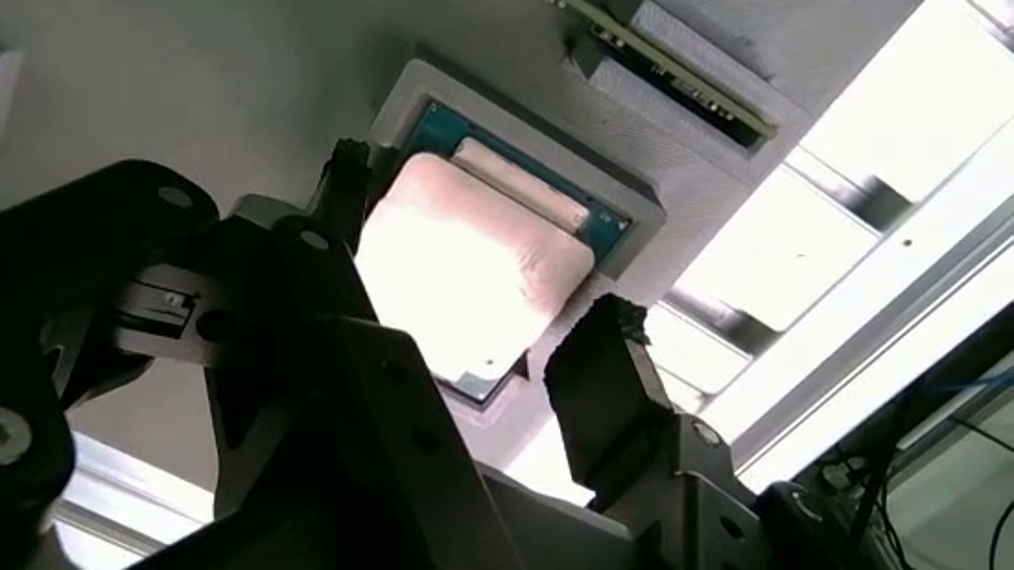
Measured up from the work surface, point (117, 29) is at 0 mm.
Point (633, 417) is 53 mm above the work surface.
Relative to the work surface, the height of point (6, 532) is 108 mm.
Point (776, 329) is 0 mm above the work surface.
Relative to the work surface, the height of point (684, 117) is 29 mm.
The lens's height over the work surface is 148 mm.
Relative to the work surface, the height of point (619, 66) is 27 mm.
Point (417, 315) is 18 mm above the work surface.
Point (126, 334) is 63 mm above the work surface.
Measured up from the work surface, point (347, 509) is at 95 mm.
